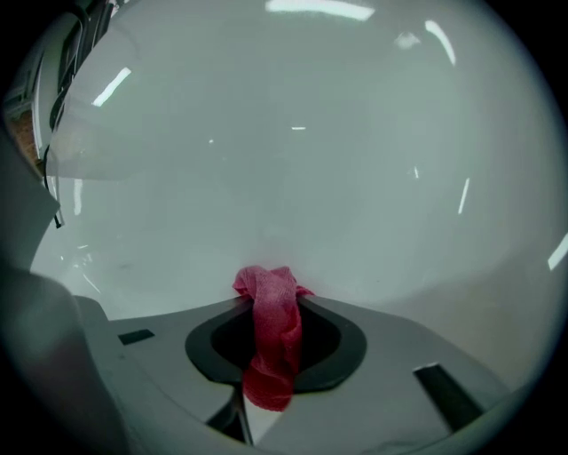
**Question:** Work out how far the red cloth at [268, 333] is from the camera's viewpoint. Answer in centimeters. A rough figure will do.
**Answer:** 7 cm.

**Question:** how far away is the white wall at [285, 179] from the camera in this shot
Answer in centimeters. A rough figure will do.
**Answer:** 10 cm.

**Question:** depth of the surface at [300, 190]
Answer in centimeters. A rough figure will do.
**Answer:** 10 cm.

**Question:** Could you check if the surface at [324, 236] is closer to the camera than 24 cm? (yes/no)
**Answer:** Yes.

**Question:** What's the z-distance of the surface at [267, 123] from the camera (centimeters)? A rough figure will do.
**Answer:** 10 cm.

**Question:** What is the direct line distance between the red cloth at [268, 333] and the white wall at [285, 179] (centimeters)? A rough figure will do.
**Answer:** 11 cm.

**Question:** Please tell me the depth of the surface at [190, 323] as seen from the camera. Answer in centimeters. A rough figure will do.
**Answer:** 5 cm.

